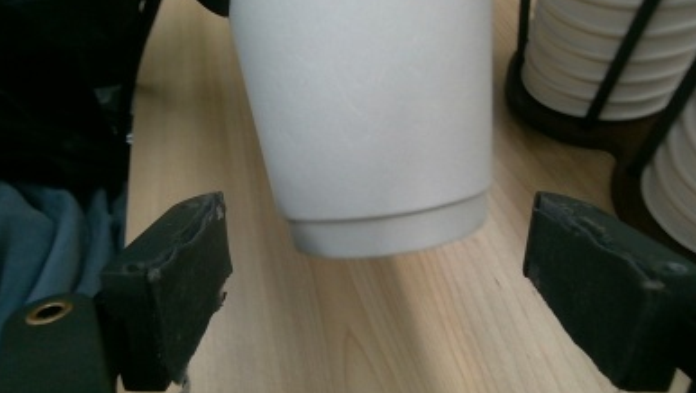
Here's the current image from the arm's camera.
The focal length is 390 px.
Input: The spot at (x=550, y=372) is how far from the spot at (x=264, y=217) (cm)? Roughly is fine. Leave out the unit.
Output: 18
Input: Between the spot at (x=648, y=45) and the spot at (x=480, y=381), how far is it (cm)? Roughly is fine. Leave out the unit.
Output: 17
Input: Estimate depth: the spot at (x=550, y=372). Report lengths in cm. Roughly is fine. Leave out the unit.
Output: 17
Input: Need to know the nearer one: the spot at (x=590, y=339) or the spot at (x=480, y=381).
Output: spot at (x=590, y=339)
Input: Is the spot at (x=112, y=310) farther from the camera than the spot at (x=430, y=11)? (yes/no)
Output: no
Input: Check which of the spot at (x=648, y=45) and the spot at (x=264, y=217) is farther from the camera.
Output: spot at (x=264, y=217)
